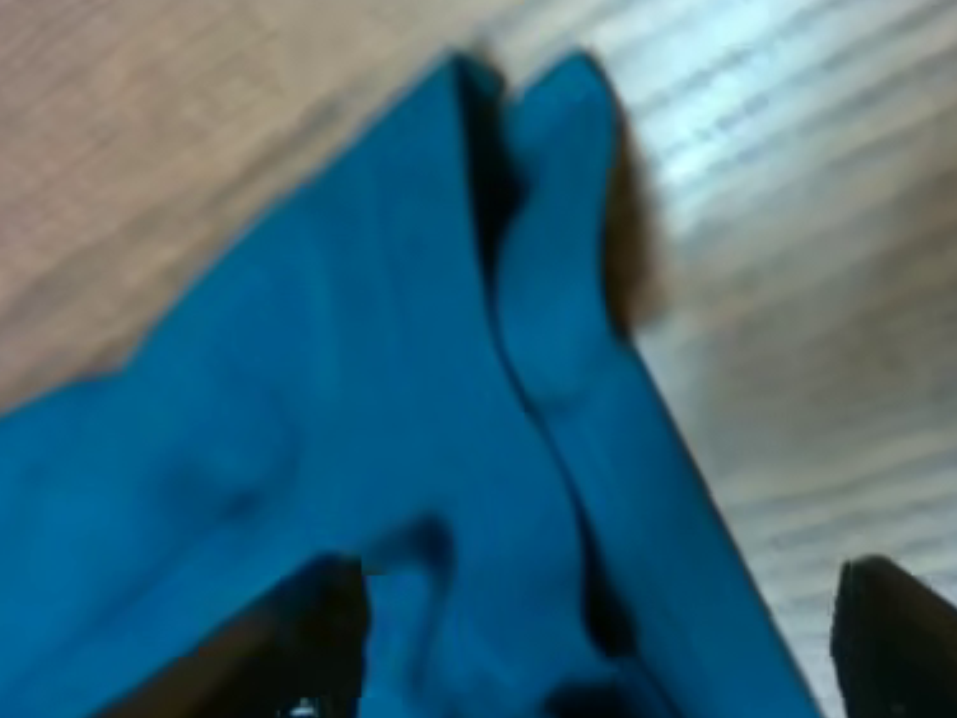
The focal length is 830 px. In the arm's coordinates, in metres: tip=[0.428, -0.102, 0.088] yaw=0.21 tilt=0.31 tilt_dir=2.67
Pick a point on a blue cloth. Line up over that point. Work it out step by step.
Blue cloth: pixel (383, 403)
Where the gripper would land: (703, 361)
Offset right in the image ≈ -0.077 m
Offset up in the image ≈ -0.016 m
Image right, in the arm's axes = (cos(yaw), sin(yaw)) = (cos(0.21), sin(0.21)) = (0.978, 0.208)
Image up, in the arm's axes = (-sin(yaw), cos(yaw)) = (-0.208, 0.978)
Move = offset right × image right + offset up × image up = -0.077 × (0.978, 0.208) + (-0.016) × (-0.208, 0.978) = (-0.072, -0.032) m
Target = tip + move = (0.428, -0.102) + (-0.072, -0.032) = (0.356, -0.134) m
Distance to move = √((-0.072)² + (-0.032)²) = 0.079 m
Already lined up (within 0.02 m)? 0.079 ≥ 0.02, so no
